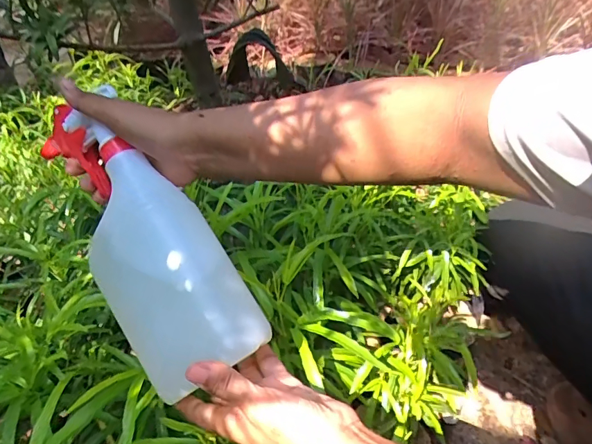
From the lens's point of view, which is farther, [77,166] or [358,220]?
[358,220]

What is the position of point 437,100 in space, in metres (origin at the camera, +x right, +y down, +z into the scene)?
(0.105, -0.090, 0.323)

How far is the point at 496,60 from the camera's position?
4.723 feet

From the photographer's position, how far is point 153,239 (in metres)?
0.327

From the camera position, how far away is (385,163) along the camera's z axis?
340mm

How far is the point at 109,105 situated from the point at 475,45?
1.342 m

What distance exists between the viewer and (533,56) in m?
1.277

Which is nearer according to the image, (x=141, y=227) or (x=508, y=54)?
(x=141, y=227)

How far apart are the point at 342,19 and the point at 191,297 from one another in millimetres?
1586

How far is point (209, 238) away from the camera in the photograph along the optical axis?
1.151 ft

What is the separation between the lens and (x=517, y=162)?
291 millimetres

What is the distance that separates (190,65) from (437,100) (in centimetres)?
50.4

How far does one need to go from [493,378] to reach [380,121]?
587 millimetres

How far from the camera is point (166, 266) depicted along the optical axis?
32.4 centimetres

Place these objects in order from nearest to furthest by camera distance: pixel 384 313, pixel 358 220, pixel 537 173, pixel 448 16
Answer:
pixel 537 173, pixel 358 220, pixel 384 313, pixel 448 16

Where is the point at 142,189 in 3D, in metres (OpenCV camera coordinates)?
(-0.122, -0.026, 0.344)

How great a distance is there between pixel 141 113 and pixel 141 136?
18 millimetres

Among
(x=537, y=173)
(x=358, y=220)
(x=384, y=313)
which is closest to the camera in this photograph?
(x=537, y=173)

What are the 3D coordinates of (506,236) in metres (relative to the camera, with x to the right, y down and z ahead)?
(0.290, 0.021, 0.594)

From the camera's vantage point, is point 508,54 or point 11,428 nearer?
point 11,428

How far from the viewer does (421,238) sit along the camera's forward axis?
1.861ft

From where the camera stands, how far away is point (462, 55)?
1402mm

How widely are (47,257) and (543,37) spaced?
1.359 m
